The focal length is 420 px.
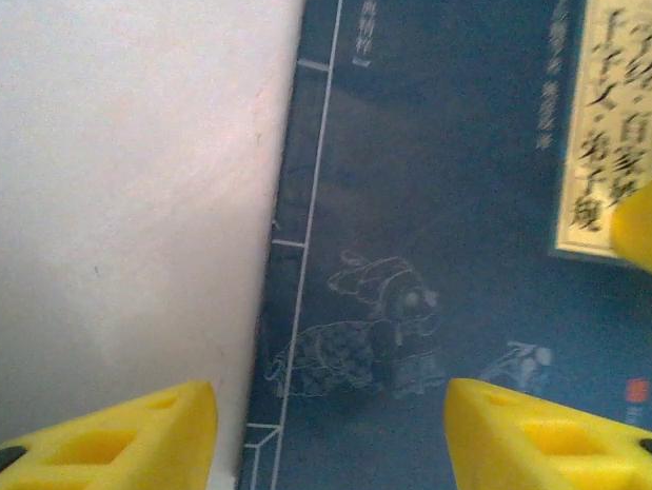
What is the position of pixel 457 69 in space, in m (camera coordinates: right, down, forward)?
(0.039, -0.052, 0.123)

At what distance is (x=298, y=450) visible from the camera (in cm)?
11.5

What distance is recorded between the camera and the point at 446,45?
0.401 ft

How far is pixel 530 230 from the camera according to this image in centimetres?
12.8

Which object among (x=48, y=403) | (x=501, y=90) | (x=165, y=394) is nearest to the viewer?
(x=165, y=394)

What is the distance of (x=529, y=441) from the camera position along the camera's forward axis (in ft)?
0.216

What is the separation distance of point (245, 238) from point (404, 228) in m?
0.045

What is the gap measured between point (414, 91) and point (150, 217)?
0.082m

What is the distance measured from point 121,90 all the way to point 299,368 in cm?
8.8

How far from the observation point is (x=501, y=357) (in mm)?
126

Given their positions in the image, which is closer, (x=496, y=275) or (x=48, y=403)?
(x=48, y=403)

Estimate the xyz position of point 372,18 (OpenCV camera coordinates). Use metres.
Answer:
(0.013, -0.064, 0.117)

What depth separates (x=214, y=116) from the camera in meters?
0.114

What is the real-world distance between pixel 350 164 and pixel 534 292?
0.070 meters

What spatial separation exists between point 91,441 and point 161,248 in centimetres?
5.2

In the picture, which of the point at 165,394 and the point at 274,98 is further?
the point at 274,98

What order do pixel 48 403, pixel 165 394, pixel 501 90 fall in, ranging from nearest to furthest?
pixel 165 394 < pixel 48 403 < pixel 501 90

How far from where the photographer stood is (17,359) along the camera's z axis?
4.04 inches

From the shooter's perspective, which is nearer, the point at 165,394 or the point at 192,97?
the point at 165,394

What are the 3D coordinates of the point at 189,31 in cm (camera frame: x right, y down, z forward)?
(-3.7, -5.8, 11.2)

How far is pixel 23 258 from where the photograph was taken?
103mm

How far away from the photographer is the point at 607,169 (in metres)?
0.132
